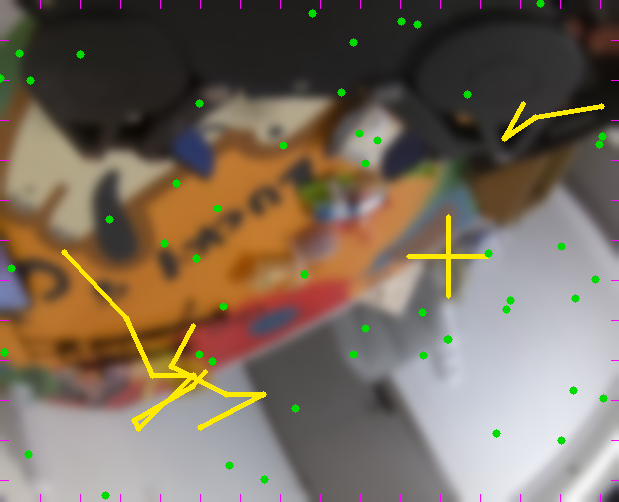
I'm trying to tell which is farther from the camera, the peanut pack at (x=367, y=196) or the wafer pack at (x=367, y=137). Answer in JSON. {"result": "peanut pack"}
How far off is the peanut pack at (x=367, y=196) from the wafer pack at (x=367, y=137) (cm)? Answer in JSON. {"result_cm": 8.7}
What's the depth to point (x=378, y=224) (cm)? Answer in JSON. {"result_cm": 37.6}
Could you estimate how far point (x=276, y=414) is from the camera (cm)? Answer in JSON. {"result_cm": 173.6}
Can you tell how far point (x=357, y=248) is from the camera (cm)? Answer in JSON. {"result_cm": 40.4}
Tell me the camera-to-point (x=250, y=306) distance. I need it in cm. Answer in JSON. {"result_cm": 39.5}
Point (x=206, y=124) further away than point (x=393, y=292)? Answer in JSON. {"result": false}
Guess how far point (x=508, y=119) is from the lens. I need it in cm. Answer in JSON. {"result_cm": 5.5}
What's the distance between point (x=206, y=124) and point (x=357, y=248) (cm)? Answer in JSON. {"result_cm": 28.6}
